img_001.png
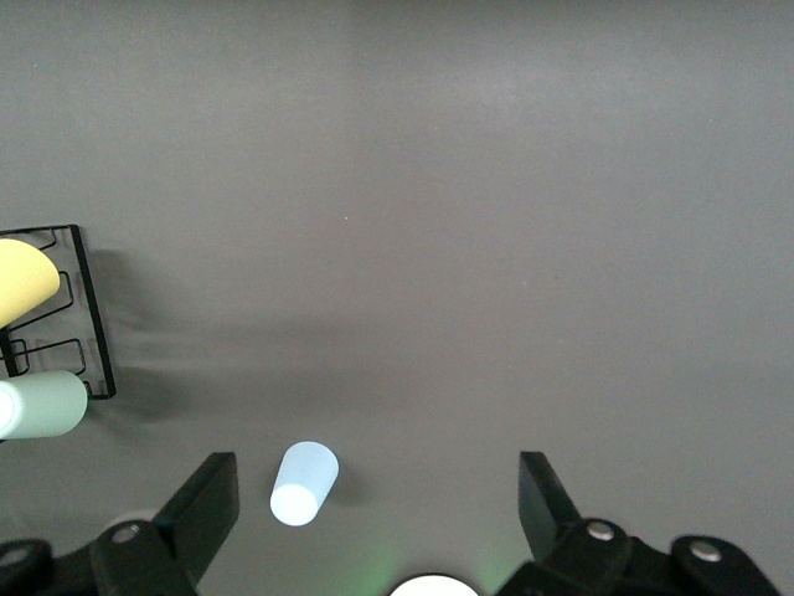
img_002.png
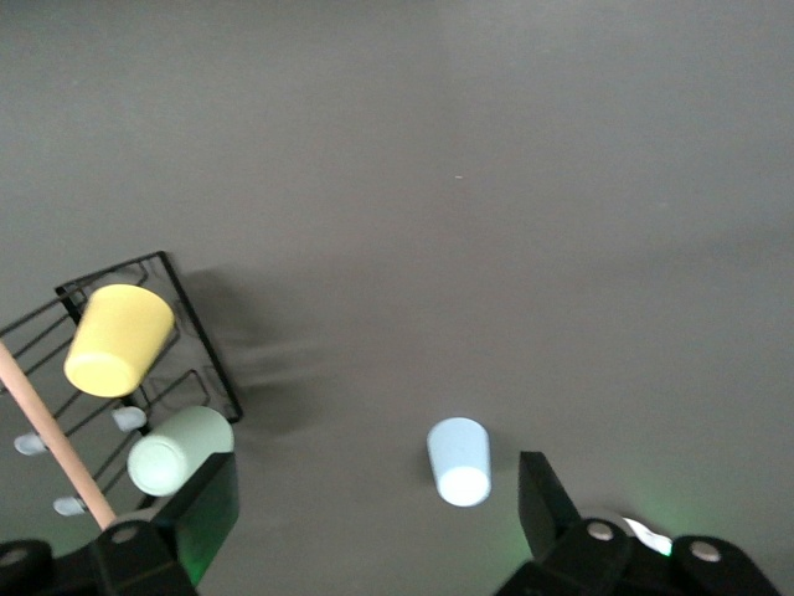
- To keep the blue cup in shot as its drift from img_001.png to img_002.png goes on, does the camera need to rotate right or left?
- Right
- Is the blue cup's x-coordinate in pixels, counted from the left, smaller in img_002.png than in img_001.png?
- No
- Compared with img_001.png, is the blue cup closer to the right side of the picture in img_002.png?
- Yes
